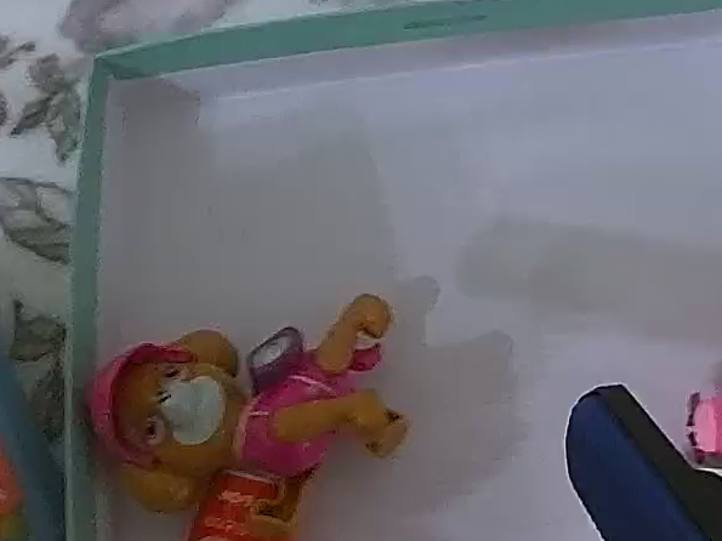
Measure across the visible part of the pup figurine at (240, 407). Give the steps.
Actual span ~ 6.5 cm
Edges: (100, 442), (350, 381)
Span in the image = sqrt((350 - 100)**2 + (442 - 381)**2) = 257 px
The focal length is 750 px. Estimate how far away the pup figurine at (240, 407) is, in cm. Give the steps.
Distance from the camera = focal length * actual span / span in the image = 750 * 6.5 / 257 = 19.0 cm
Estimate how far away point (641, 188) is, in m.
0.215
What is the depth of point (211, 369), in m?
0.184
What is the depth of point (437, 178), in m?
0.229
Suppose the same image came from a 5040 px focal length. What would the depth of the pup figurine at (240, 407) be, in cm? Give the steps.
Distance from the camera = focal length * actual span / span in the image = 5040 * 6.5 / 257 = 127.5 cm
